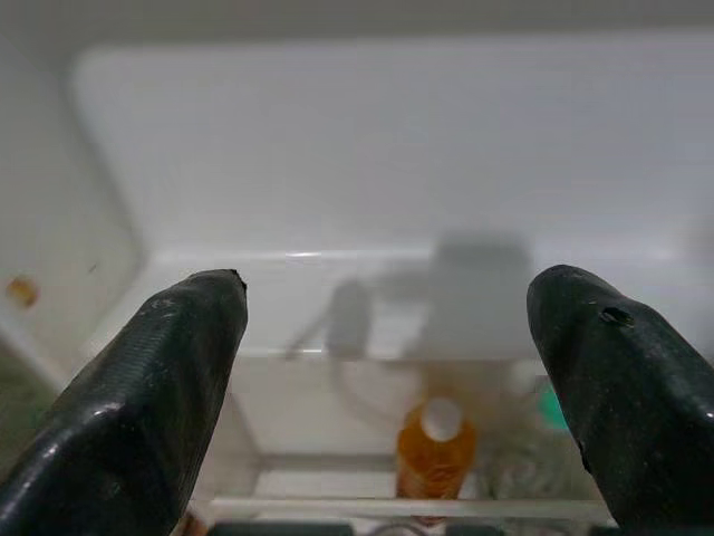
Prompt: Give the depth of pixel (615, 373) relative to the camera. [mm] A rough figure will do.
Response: 70

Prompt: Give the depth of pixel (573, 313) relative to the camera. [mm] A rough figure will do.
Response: 82

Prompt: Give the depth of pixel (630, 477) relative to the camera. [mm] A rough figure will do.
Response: 68

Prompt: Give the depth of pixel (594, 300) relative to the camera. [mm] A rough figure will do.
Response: 79

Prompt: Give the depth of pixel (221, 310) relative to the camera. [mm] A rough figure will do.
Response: 85

